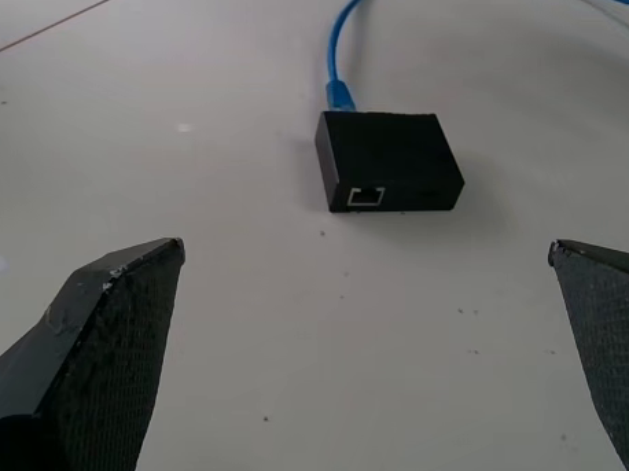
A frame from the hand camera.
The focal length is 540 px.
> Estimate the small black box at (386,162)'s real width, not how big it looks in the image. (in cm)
5.4
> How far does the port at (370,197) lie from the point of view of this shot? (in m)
0.211
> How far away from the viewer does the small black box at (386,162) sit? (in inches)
8.5
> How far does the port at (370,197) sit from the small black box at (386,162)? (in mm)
16
